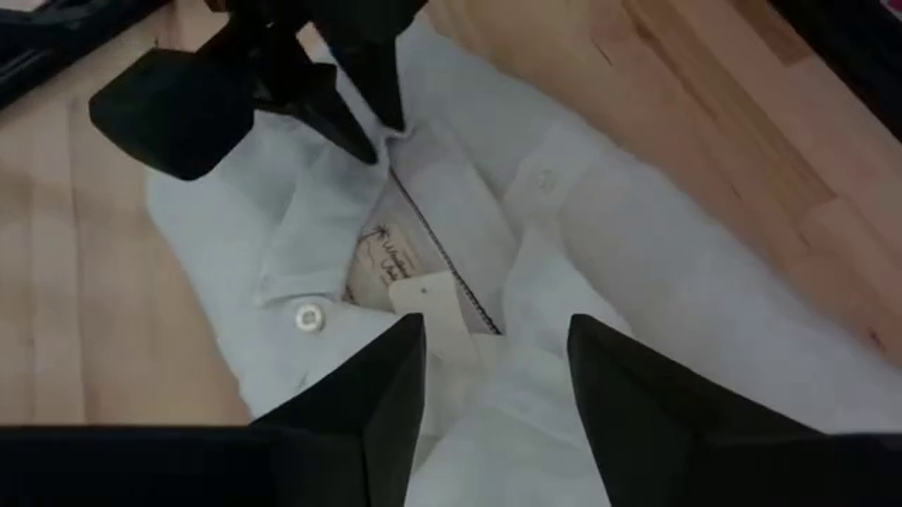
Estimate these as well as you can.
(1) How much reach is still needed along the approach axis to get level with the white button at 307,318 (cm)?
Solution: 11.5 cm.
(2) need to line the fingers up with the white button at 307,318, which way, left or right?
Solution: Left.
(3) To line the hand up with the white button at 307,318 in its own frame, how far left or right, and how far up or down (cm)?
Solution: 8.7 cm left, 5.8 cm down.
